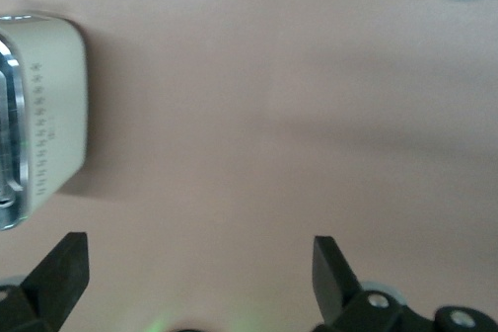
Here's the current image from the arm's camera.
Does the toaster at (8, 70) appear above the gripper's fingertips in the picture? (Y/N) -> Y.
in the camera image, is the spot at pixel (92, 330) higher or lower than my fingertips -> In the camera image, the spot at pixel (92, 330) appears lower than the fingertips.
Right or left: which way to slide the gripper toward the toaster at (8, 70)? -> Left, as far as I can tell.
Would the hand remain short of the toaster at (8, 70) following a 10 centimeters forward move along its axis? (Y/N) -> Y
